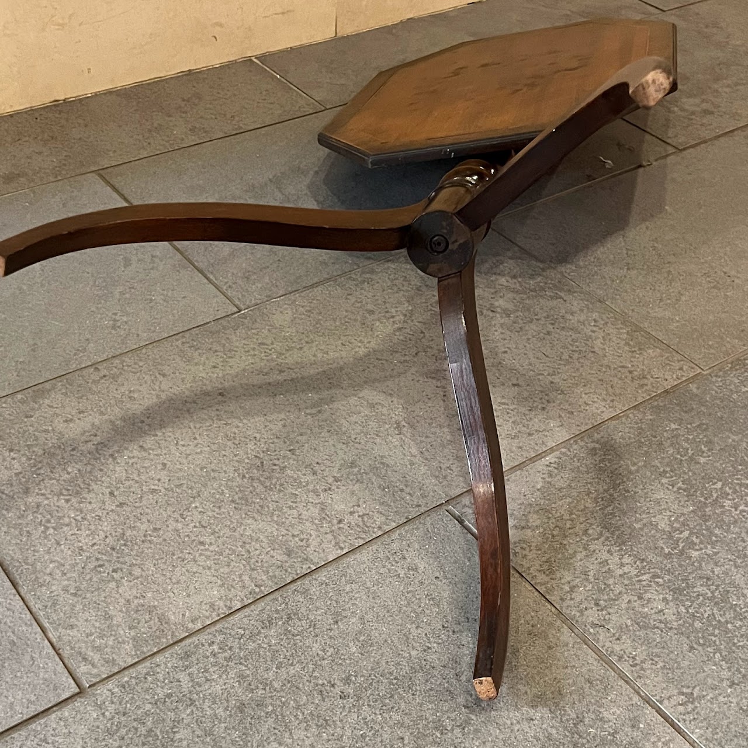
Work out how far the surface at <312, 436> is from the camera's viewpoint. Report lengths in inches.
57.8 inches
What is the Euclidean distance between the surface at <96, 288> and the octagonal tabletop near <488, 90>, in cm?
51.0 centimetres
